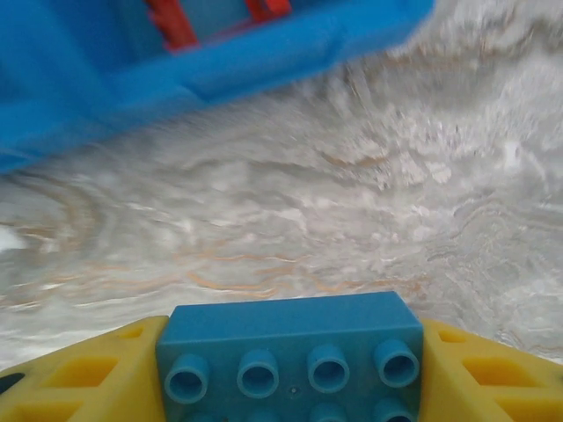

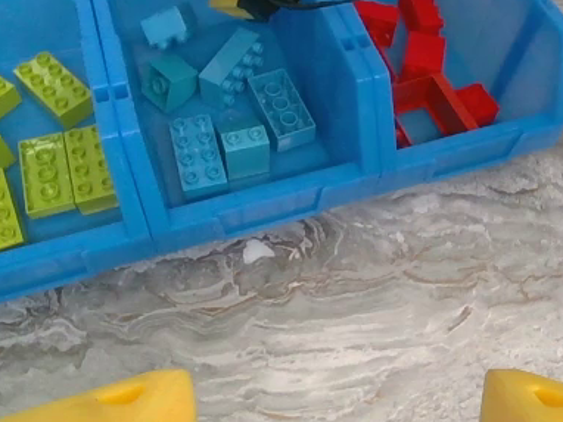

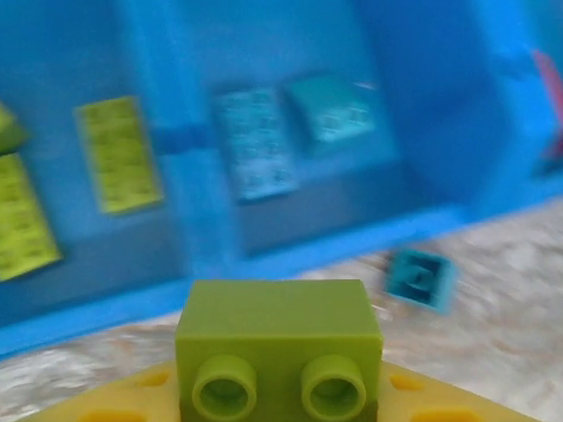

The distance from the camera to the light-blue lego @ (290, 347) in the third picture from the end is 0.08 meters.
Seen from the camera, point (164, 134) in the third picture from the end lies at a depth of 0.20 meters.
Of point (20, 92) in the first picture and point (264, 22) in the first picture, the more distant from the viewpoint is point (264, 22) in the first picture.
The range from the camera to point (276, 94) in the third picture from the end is 0.20 meters.
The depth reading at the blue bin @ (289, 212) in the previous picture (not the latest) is 0.39 meters.
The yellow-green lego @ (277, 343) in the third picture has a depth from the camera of 0.07 meters.
